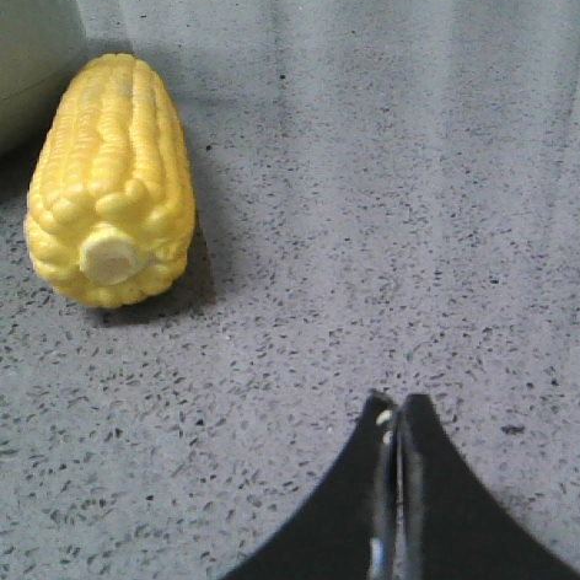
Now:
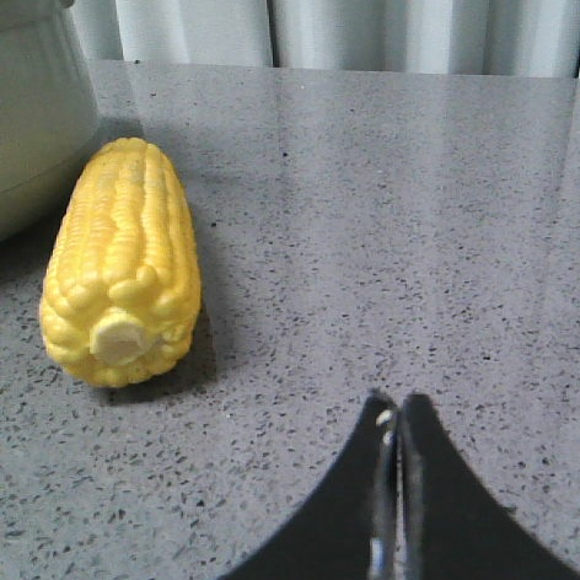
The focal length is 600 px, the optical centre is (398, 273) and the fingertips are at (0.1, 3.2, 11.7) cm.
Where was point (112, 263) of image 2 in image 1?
[98, 175]
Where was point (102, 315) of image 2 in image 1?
[90, 230]
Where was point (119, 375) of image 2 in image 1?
[112, 295]
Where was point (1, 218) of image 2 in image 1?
out of view
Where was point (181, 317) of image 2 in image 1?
[174, 235]
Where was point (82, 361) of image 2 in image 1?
[73, 280]
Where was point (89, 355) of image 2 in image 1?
[79, 273]
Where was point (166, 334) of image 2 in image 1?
[159, 253]
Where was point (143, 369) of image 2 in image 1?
[136, 289]
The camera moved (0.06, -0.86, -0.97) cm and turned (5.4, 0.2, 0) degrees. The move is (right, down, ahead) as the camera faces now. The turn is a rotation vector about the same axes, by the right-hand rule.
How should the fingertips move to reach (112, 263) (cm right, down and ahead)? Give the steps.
In image 1: (98, 175)
Lens distortion: small
Without the rotation = (98, 175) rotated by (-5.4, -0.2, 0) degrees = (99, 232)
Parallax in y = 232 − 263 = -31 px
Pixels from centre = 232 − 273 = -41 px
Depth = (focal length × move down − pixels from centre × move ahead) ÷ parallax = (600 × (-0.86) − (-41) × (-0.97)) ÷ (-31) = (-516 − 39.77) ÷ (-31) = -555.77 ÷ (-31) = 17.9 cm
Right of the camera = (x − centre x) × depth ÷ focal length = (112 − 398) × 17.9 ÷ 600 = -8.5 cm
Down from the camera = (y − centre y) × depth ÷ focal length = (263 − 273) × 17.9 ÷ 600 = -0.3 cm
From the fingertips = (right, down, depth) − fingertips = (-8.5, -0.3, 17.9) − (0.1, 3.2, 11.7) = (-8.6, -3.5, 6.2) cm
Between the fingers? no
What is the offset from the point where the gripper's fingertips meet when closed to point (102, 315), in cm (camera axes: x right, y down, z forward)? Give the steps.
In image 1: (90, 230)
Lens distortion: small
Without the rotation = (90, 230) rotated by (-5.4, -0.2, 0) degrees = (88, 287)
Parallax in y = 287 − 315 = -28 px
Pixels from centre = 287 − 273 = 14 px
Depth = (focal length × move down − pixels from centre × move ahead) ÷ parallax = (600 × (-0.86) − 14 × (-0.97)) ÷ (-28) = (-516 − (-13.58)) ÷ (-28) = -502.42 ÷ (-28) = 17.9 cm
Right of the camera = (x − centre x) × depth ÷ focal length = (102 − 398) × 17.9 ÷ 600 = -8.8 cm
Down from the camera = (y − centre y) × depth ÷ focal length = (315 − 273) × 17.9 ÷ 600 = 1.3 cm
From the fingertips = (right, down, depth) − fingertips = (-8.8, 1.3, 17.9) − (0.1, 3.2, 11.7) = (-8.9, -1.9, 6.2) cm
Between the fingers? no
